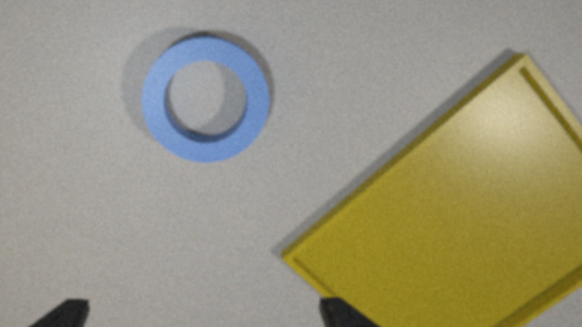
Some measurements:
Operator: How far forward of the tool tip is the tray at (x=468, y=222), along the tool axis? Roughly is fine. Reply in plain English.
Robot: 32 cm more.
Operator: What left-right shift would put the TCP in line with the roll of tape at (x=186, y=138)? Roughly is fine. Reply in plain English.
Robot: Probably 2 cm left.
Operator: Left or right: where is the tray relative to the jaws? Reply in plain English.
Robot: Pretty sure it's right.
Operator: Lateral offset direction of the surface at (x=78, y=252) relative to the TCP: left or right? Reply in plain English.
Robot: For the surface at (x=78, y=252), it's left.
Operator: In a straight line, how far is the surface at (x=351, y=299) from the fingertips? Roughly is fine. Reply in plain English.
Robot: About 43 cm from the surface at (x=351, y=299).
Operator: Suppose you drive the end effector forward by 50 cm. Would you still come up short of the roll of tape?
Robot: no
